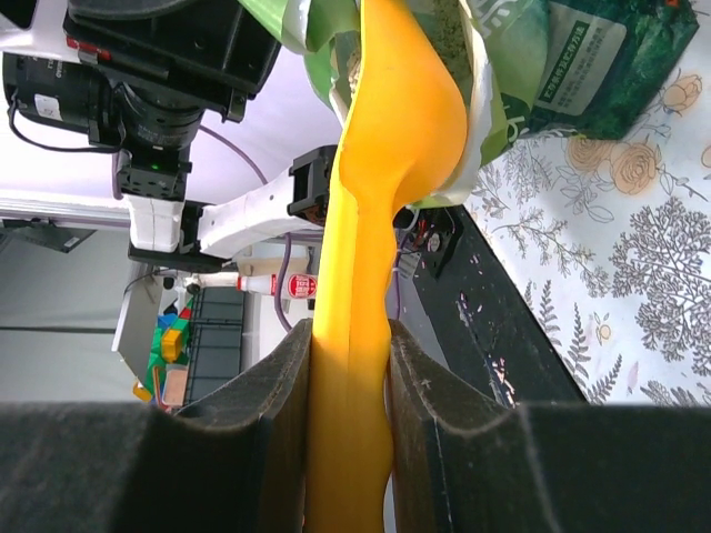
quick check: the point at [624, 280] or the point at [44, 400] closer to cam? point at [624, 280]
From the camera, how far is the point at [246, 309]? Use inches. 117
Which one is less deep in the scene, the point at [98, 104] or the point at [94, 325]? point at [98, 104]
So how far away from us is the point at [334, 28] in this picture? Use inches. 7
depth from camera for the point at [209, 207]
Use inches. 23
